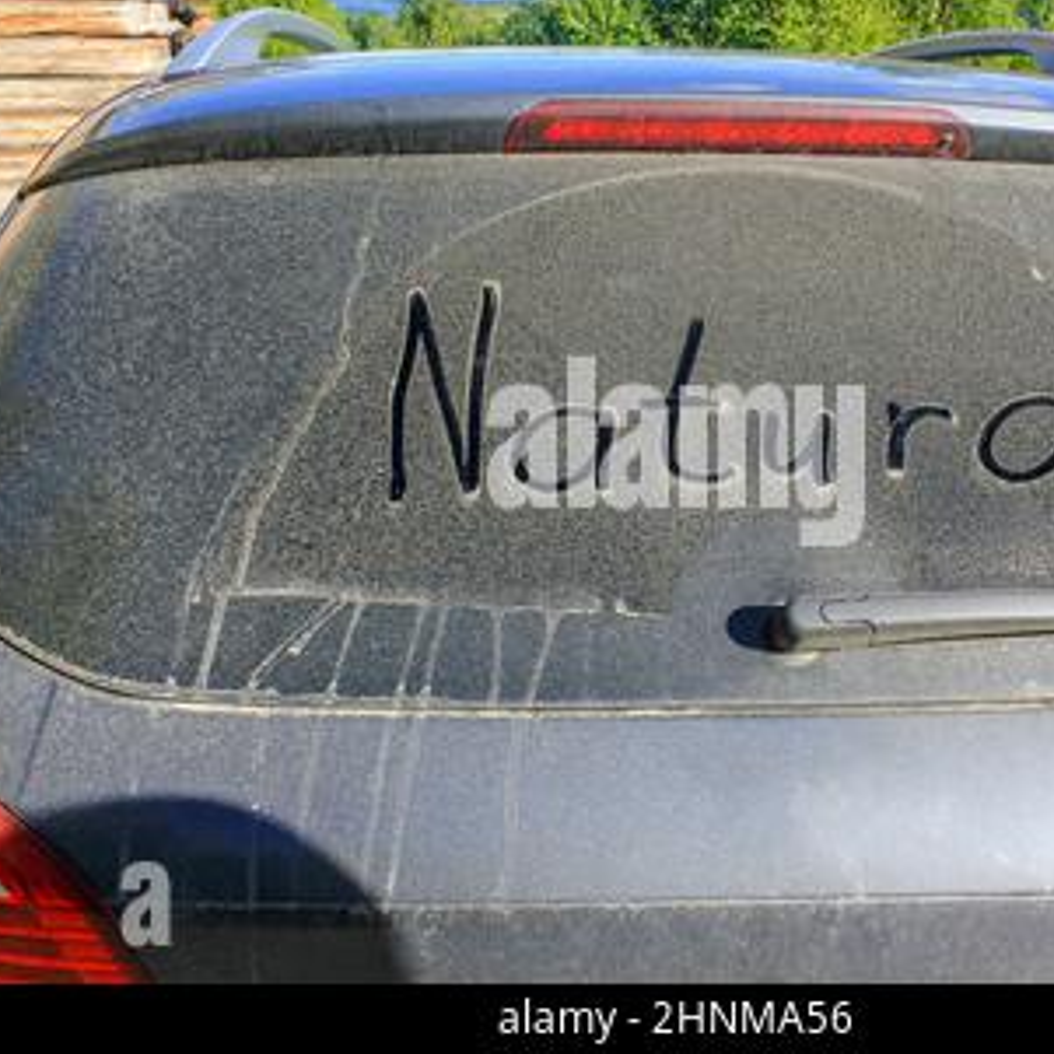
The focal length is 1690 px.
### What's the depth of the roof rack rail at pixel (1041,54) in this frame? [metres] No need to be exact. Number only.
2.4

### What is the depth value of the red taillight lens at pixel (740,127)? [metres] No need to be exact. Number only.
1.5

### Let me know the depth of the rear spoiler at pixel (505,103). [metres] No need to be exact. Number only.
1.5

